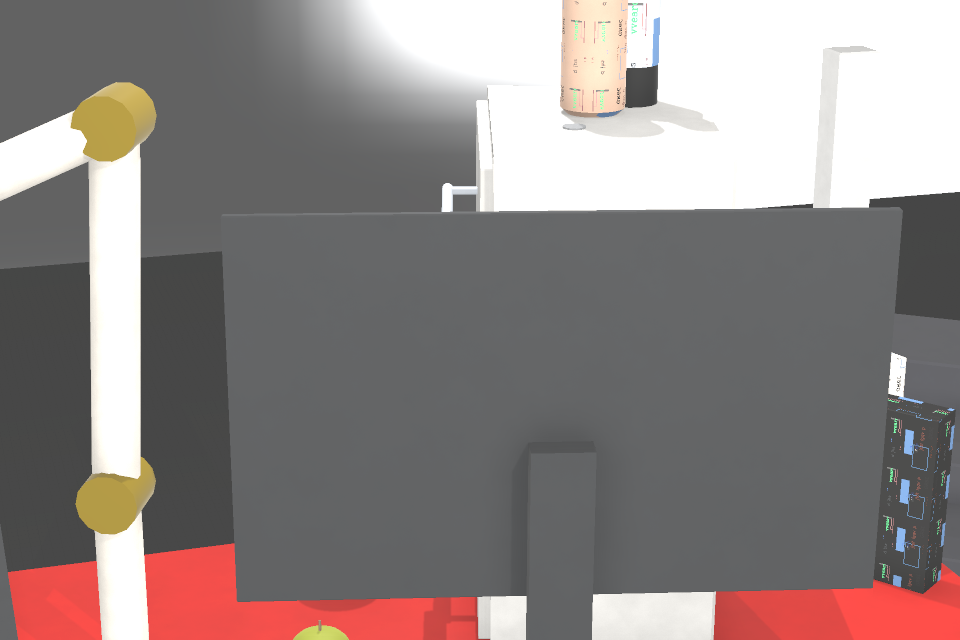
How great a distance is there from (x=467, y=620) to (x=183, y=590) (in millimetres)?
302

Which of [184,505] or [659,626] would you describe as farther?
[184,505]

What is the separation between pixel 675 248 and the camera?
149.9cm

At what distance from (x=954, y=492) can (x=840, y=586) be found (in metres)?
1.633

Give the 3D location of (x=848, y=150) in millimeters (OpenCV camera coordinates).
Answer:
(846, -389, 4191)

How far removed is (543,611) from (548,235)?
0.329 m

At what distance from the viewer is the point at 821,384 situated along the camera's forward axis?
1.544 metres

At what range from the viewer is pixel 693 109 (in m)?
1.820

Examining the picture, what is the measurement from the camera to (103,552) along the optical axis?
164.0 cm

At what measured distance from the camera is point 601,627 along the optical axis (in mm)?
1755

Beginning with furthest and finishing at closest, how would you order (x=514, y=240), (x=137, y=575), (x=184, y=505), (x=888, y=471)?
(x=184, y=505) → (x=888, y=471) → (x=137, y=575) → (x=514, y=240)

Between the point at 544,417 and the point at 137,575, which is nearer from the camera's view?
the point at 544,417

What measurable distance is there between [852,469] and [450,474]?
1.135 ft

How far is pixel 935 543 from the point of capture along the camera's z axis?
1.892 meters

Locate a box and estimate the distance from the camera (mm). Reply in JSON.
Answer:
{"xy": [913, 493], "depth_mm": 1870}

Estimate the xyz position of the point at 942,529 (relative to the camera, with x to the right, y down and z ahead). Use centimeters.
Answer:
(48.1, 21.8, 190.0)

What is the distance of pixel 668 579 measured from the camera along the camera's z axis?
159.4 centimetres

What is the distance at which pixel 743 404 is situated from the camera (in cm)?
154.6
